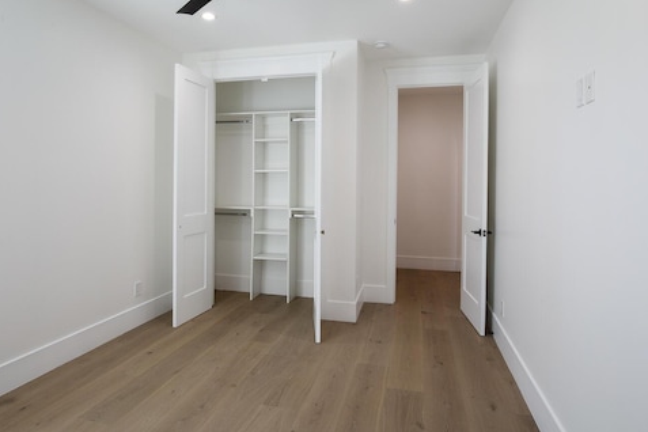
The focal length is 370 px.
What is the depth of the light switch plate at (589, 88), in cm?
143.4
